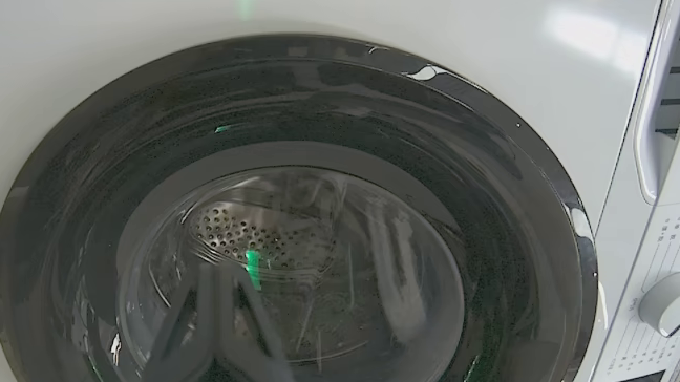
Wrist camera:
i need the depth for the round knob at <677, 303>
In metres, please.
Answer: 0.445 metres
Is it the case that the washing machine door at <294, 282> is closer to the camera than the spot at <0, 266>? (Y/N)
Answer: N
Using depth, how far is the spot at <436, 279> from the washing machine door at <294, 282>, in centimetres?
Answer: 12.2 centimetres
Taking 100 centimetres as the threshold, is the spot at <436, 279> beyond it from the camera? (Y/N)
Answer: N
